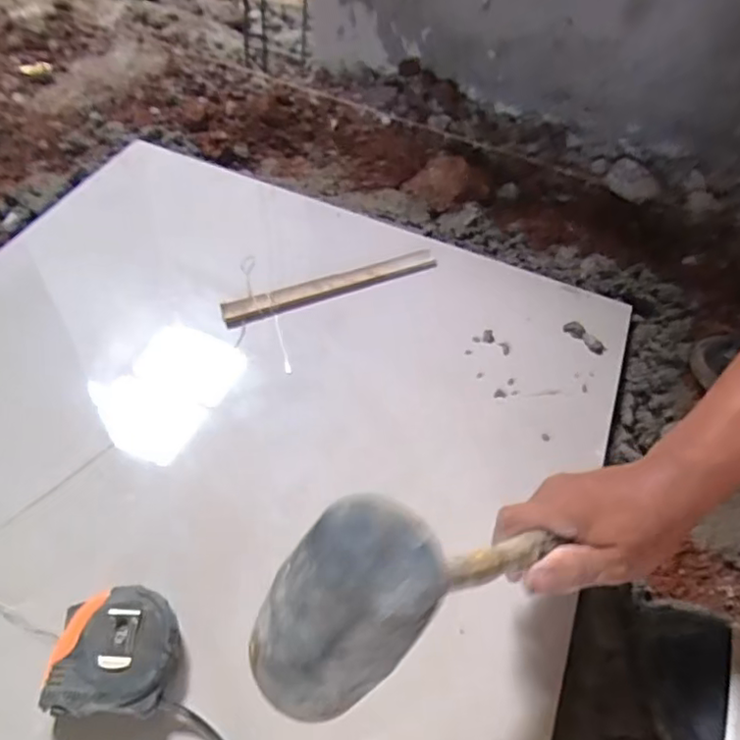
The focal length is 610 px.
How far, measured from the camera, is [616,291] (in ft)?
2.106

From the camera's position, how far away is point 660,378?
60.7 cm

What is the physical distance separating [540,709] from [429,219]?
0.545 m

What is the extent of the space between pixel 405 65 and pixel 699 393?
59.8 centimetres

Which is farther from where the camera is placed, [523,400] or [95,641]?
[523,400]

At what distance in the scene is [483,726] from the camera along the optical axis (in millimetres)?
394

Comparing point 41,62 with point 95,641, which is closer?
point 95,641

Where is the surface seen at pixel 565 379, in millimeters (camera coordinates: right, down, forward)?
(178, 8, 559)

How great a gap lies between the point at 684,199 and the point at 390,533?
0.753 metres

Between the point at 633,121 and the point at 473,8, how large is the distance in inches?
10.02

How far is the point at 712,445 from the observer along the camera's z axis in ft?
1.181

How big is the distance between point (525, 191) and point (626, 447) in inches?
15.50

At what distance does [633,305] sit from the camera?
62.9 cm

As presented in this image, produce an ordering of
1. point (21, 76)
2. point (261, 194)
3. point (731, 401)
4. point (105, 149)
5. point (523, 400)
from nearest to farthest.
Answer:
point (731, 401) → point (523, 400) → point (261, 194) → point (105, 149) → point (21, 76)

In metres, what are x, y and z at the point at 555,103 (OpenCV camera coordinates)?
(0.243, -0.351, 0.797)

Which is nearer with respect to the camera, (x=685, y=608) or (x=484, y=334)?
(x=685, y=608)

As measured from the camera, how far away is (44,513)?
440 millimetres

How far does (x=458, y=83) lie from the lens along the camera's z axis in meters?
0.870

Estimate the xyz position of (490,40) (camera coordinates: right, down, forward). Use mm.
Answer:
(162, -445, 813)

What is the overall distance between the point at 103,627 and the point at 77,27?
3.249 feet

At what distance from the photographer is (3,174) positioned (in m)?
0.749

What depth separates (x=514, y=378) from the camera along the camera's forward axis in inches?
21.79

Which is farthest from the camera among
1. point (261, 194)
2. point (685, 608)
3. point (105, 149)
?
point (105, 149)
